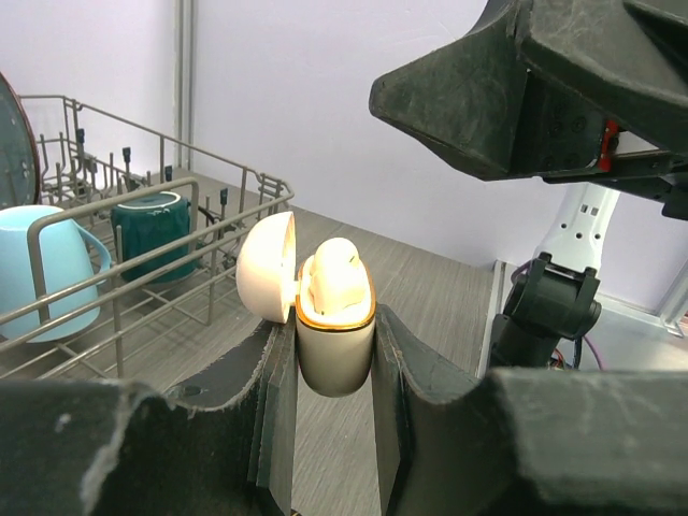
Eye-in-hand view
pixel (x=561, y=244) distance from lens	17.7 inches.
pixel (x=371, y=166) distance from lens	31.7 inches.
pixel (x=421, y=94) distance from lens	6.2 inches.
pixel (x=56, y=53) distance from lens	25.5 inches.
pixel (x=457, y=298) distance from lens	26.2 inches.
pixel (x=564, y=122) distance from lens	6.6 inches.
